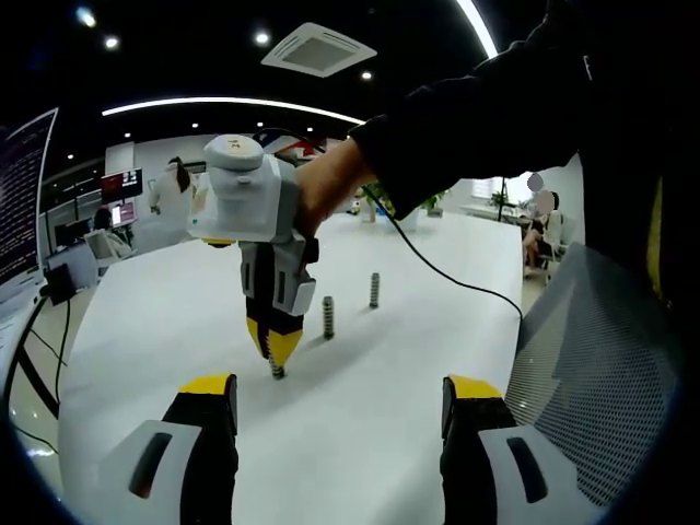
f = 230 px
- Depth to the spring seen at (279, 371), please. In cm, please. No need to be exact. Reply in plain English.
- Looks like 22 cm.
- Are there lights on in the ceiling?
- Yes, several are on.
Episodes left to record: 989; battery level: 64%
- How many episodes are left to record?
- 989 episodes
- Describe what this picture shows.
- In a bright office, a person's hand uses a white and black gripper with yellow tips to hold a small ridged metal piece at a white table, with two similar pieces standing nearby.
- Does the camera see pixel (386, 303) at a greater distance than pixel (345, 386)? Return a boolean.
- true
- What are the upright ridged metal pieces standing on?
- They are standing on the white table.
